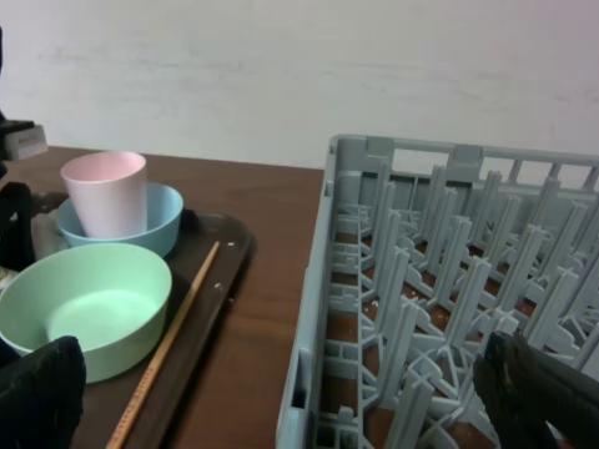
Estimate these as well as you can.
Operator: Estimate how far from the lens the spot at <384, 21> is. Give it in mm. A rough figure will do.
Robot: 508mm
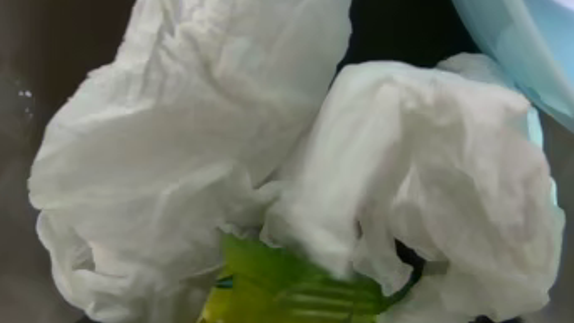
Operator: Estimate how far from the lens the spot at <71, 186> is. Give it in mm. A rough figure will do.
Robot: 79mm
